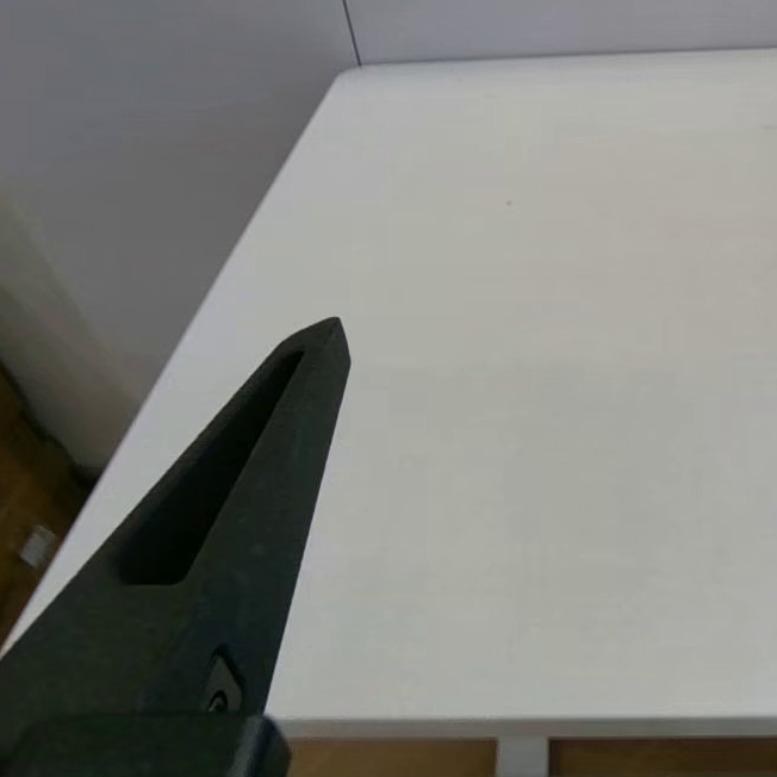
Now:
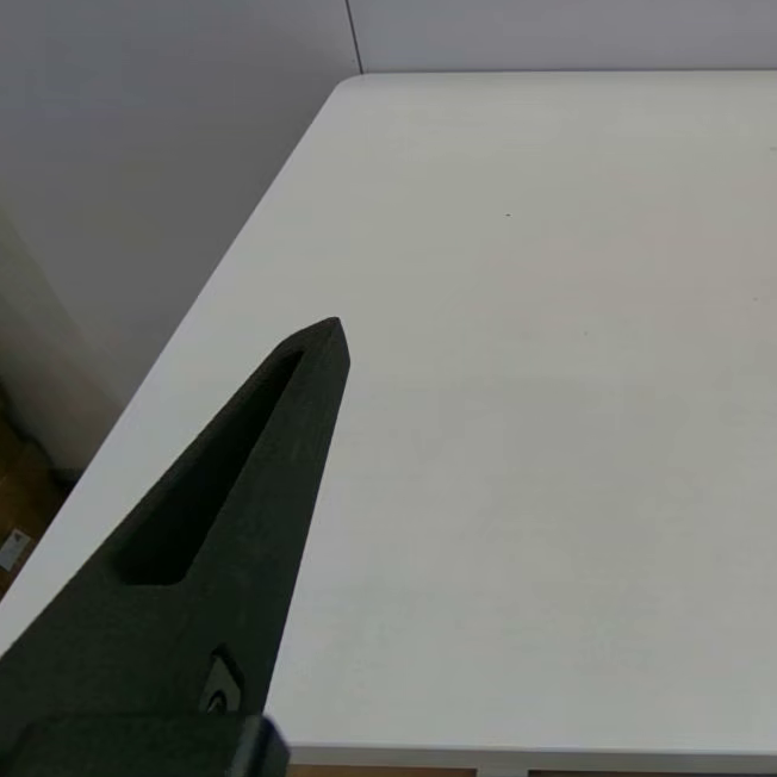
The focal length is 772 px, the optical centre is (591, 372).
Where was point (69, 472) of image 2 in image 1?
[90, 469]
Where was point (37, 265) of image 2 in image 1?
[48, 267]
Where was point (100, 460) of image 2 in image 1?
[120, 456]
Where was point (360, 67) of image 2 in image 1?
[358, 59]
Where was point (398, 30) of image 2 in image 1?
[394, 21]
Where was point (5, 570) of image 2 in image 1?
[31, 566]
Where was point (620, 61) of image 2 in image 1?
[615, 44]
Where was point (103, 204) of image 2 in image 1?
[110, 204]
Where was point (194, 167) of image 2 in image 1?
[198, 165]
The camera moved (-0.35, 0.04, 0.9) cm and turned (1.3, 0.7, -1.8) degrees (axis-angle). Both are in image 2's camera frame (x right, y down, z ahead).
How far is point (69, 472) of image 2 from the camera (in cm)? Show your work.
In image 1: (90, 469)
Lens distortion: small
Corrected for the turn = (90, 469) rotated by (-1.3, -0.7, 1.8) degrees = (72, 472)
Parallax in x = 72 - 69 = 3 px, too small to triangulate
Depth ~ 108.6 cm
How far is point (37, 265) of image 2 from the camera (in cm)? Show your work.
In image 1: (48, 267)
Lens distortion: small
Corrected for the turn = (48, 267) rotated by (-1.3, -0.7, 1.8) degrees = (39, 267)
Parallax in x = 39 - 37 = 2 px, too small to triangulate
Depth ~ 82.3 cm
